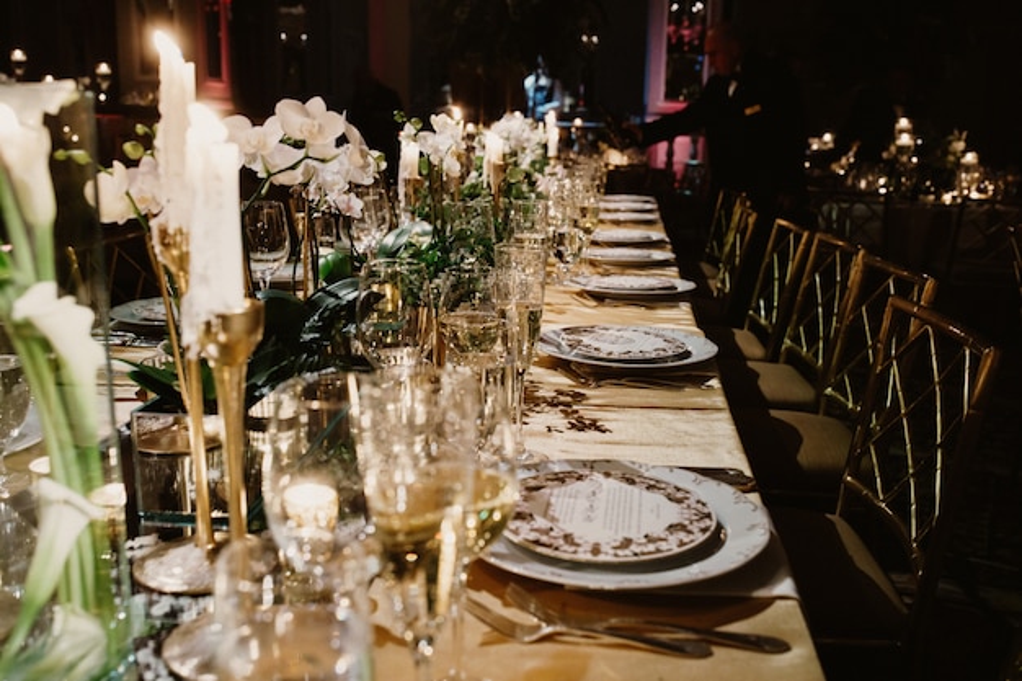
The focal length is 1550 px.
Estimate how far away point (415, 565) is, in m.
1.24
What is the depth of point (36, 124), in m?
1.20
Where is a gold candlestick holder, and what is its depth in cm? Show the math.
Position in the image: (188, 366)
Edge pixels: (175, 226), (188, 591)
Size in the image = √((188 − 175)² + (591 − 226)²) = 365 px
Actual size ≈ 35.1 cm
Depth = focal length × actual size ÷ size in the image = 1550 × 35.1 ÷ 365 = 149.1 cm
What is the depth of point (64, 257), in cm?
123.2
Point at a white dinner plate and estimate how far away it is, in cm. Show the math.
Position in the image: (650, 572)
Edge pixels: (484, 559), (768, 523)
Size in the image = √((768 − 484)² + (559 − 523)²) = 286 px
Actual size ≈ 27.7 cm
Depth = focal length × actual size ÷ size in the image = 1550 × 27.7 ÷ 286 = 150.1 cm
